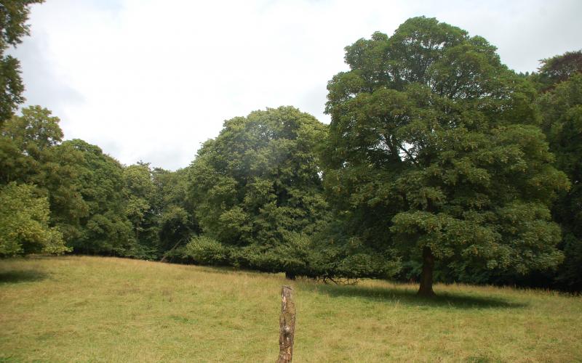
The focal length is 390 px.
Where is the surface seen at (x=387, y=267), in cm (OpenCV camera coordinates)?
(423, 378, 1720)

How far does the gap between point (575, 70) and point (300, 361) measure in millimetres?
28094

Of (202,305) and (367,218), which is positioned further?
(367,218)

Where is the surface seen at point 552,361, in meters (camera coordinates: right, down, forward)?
(5.63, 3.89, 8.45)

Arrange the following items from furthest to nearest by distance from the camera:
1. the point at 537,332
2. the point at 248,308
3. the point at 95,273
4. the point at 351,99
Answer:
the point at 95,273 → the point at 351,99 → the point at 248,308 → the point at 537,332

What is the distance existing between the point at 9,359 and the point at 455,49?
60.8 ft

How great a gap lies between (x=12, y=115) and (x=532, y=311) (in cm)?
1916

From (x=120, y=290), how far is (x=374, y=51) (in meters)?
16.8

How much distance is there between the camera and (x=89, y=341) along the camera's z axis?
35.9ft

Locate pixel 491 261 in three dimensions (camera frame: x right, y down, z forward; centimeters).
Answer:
(718, 288, 1406)

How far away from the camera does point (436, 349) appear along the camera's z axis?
9.88m

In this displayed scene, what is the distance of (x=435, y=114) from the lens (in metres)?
16.4

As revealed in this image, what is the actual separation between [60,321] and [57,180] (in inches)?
631

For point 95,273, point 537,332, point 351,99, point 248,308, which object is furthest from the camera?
point 95,273

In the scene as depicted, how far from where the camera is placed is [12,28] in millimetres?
11711

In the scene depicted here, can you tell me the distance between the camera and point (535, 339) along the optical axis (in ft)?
34.1

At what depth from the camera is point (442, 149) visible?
16.1m

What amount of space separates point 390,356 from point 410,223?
251 inches

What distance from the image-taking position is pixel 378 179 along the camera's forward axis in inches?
679

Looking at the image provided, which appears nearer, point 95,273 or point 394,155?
point 394,155

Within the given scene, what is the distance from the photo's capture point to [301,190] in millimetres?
28406

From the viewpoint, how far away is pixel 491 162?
1512cm

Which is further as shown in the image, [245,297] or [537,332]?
[245,297]
